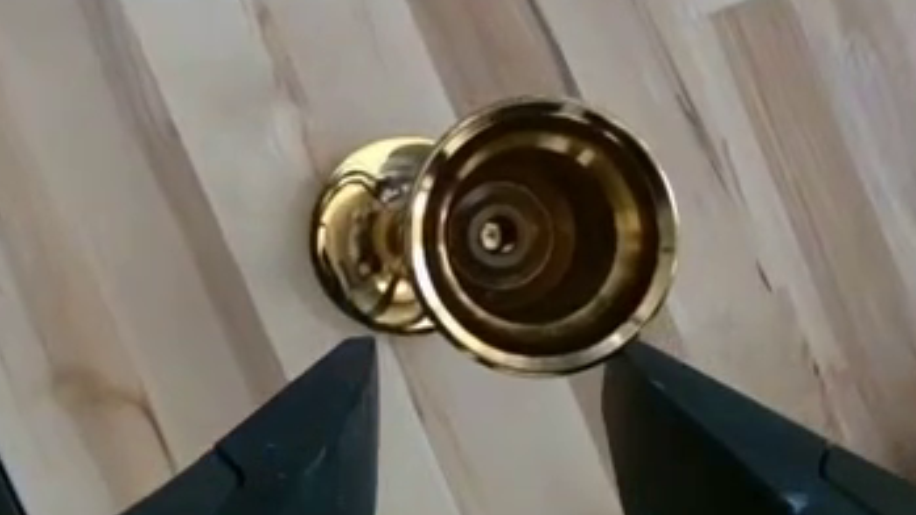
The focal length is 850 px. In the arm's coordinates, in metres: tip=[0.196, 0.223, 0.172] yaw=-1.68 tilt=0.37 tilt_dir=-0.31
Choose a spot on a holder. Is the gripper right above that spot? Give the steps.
Holder: pixel (541, 235)
Going straight down, the gripper lands at: (509, 367)
Error right in the image: about 0.003 m
Error up in the image: about 0.016 m
Image right, in the arm's axes = (cos(yaw), sin(yaw)) = (cos(-1.68), sin(-1.68)) = (-0.109, -0.994)
Image up, in the arm's axes = (-sin(yaw), cos(yaw)) = (0.994, -0.109)
Move = error right * image right + error up * image up = 0.003 * (-0.109, -0.994) + 0.016 * (0.994, -0.109) = (0.016, -0.005) m
Goal = tip + move = (0.196, 0.223) + (0.016, -0.005) = (0.212, 0.218) m
Length of the move = sqrt(0.016^2 + (-0.005)^2) = 0.017 m
Lined up (within 0.02 m)? 0.017 < 0.02, so yes
